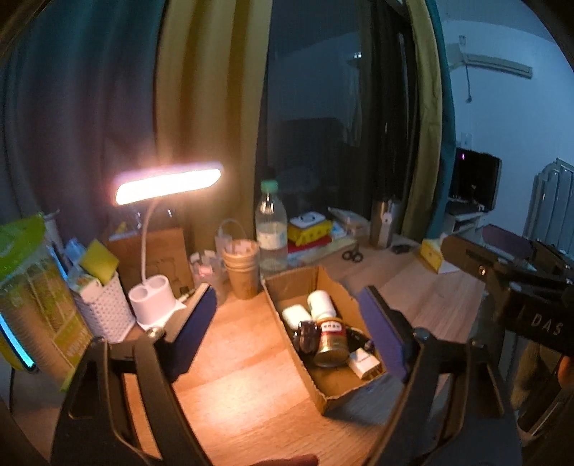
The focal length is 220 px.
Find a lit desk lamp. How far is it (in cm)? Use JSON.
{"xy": [168, 186], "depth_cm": 22.3}
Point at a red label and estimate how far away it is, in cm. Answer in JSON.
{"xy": [331, 344], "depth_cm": 27.4}
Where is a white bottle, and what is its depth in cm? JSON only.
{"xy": [320, 303], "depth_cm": 37.2}
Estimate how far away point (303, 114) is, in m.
0.724
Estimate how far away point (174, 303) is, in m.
0.386
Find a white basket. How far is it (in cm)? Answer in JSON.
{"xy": [104, 312], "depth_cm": 25.4}
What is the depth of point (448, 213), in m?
0.994
